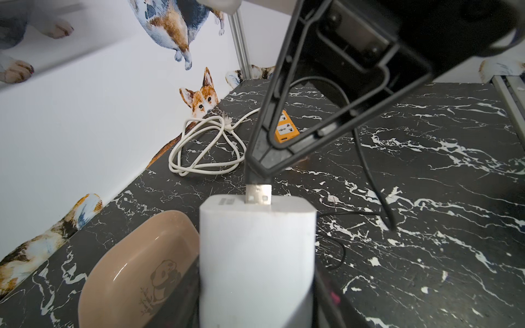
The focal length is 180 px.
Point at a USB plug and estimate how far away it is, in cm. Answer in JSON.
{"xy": [257, 195], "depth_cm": 7.8}
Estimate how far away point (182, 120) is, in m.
0.59
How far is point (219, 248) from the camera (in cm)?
7.0
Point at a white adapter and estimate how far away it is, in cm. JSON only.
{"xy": [257, 233], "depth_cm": 7.0}
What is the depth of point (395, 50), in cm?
6.5
